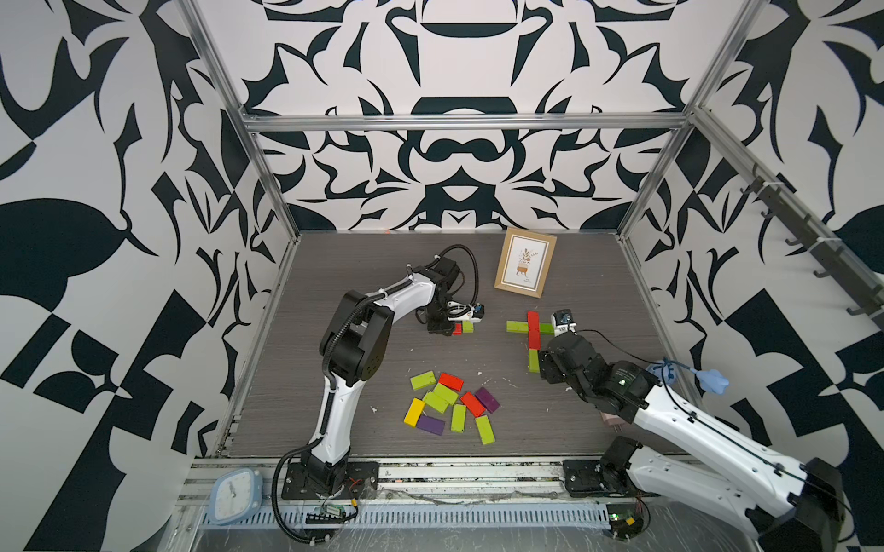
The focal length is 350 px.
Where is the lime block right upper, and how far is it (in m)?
(513, 326), 0.985 m
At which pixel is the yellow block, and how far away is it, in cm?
(412, 415), 83.7 cm
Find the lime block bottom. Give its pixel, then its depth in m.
(483, 422), 0.825 m
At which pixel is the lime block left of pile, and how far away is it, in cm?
(424, 380), 89.1 cm
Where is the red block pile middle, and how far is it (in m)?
(450, 381), 0.886 m
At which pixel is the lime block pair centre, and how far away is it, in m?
(440, 398), 0.860 m
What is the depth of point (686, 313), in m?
0.965
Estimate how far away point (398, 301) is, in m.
0.622
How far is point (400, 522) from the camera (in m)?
0.712
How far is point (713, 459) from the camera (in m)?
0.465
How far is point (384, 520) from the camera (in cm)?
71.4
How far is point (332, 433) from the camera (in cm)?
61.5
